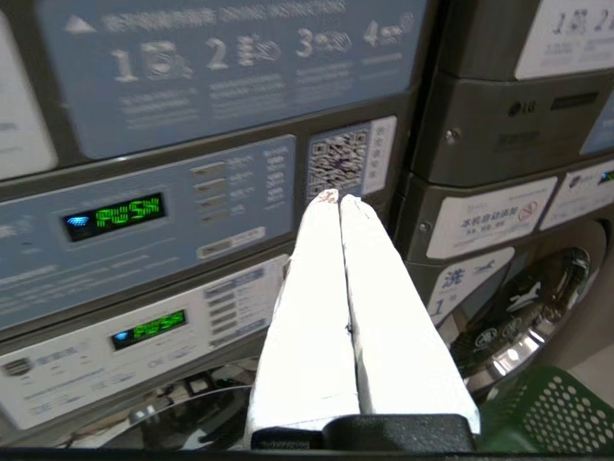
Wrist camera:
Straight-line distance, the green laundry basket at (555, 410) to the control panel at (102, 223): 106 cm.
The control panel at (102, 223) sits 29 cm from the camera.
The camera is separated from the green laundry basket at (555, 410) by 96 cm.
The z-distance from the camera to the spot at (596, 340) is 125 cm.
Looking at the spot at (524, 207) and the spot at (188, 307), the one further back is the spot at (524, 207).
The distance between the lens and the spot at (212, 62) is 27 cm.
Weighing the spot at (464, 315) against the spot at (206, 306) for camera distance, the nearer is the spot at (206, 306).
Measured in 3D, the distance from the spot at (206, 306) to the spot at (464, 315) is 49 cm.
